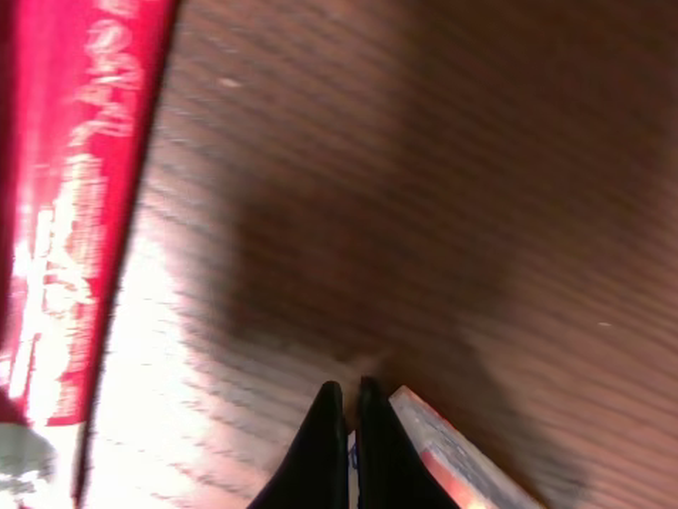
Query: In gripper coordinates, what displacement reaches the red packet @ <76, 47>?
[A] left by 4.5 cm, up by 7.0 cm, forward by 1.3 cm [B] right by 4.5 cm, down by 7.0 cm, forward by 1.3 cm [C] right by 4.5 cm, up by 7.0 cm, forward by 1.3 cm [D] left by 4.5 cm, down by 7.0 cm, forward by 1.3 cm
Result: A
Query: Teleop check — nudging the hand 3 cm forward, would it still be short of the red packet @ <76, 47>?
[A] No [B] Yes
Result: A
